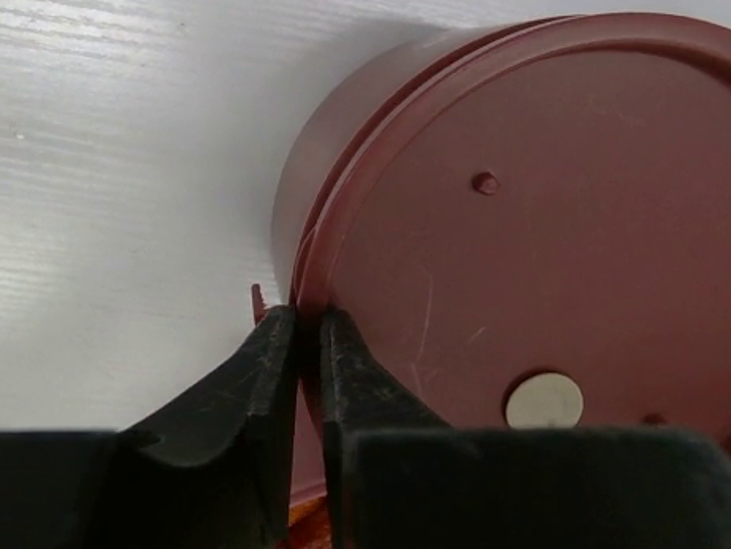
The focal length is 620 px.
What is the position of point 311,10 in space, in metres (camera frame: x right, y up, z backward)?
(-0.019, 0.092, -0.212)

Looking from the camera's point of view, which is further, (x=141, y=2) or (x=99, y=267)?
(x=99, y=267)

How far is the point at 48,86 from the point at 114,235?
2.20 inches

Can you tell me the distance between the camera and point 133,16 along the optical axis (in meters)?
0.199

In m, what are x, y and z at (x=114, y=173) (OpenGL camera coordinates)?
(-0.089, 0.036, -0.215)

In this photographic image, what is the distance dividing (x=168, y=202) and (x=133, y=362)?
0.219 ft

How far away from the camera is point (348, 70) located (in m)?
0.222

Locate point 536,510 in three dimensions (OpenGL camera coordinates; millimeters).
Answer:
(10, -14, -37)

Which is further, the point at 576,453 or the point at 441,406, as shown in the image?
the point at 441,406

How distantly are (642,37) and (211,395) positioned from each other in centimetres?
11.3

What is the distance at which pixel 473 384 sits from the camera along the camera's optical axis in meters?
0.164

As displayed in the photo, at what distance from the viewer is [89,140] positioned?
210mm

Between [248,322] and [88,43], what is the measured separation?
4.60 inches

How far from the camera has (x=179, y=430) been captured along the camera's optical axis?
0.080 meters

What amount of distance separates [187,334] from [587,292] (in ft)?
0.500

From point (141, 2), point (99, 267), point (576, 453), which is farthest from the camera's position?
point (99, 267)

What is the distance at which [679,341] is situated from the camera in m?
0.169

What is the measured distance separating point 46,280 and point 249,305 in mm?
76

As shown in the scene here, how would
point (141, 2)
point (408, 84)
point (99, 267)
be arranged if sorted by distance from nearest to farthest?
point (408, 84) → point (141, 2) → point (99, 267)

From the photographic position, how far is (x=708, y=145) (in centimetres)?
15.0

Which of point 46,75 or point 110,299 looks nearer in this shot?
point 46,75

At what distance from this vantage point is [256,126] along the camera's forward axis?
0.221 m

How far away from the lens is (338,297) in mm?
145
